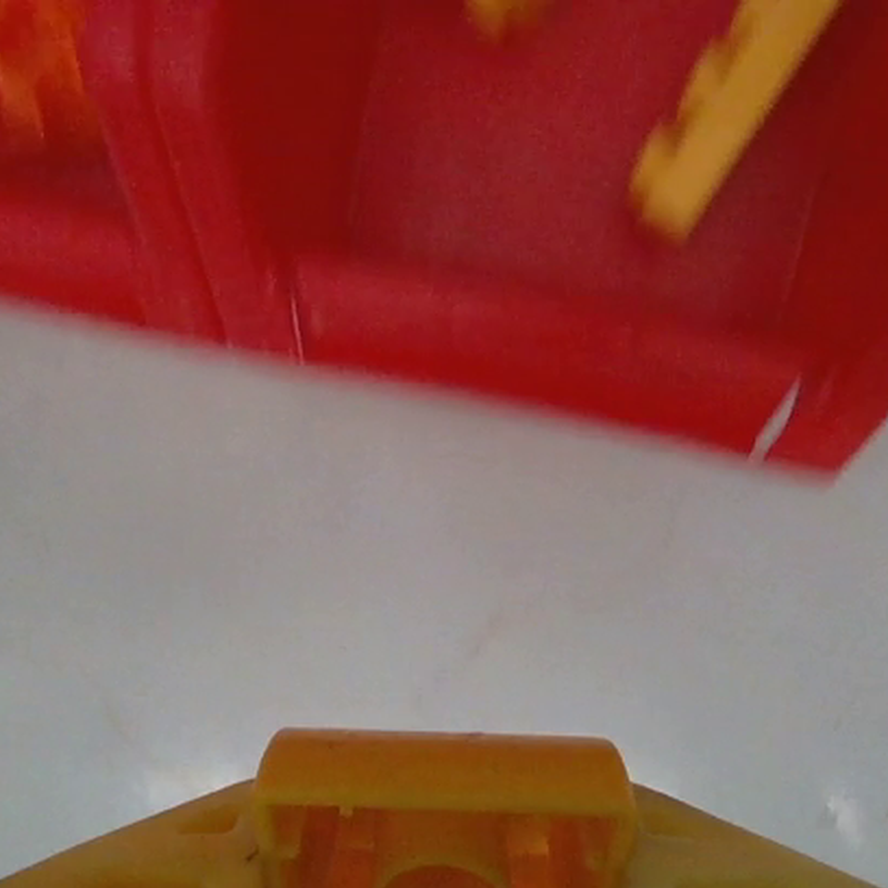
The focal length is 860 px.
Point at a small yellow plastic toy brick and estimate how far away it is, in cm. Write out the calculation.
Pixel: (745, 70)
Opposite edges: (690, 77), (761, 124)
Size in the image = sqrt((761 - 690)^2 + (124 - 77)^2) = 85 px
Physical size: about 1.5 cm
Distance from the camera = focal length * physical size / size in the image = 860 * 1.5 / 85 = 15.2 cm
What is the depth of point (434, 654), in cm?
21.1
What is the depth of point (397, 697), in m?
0.21
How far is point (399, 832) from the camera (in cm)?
7.7
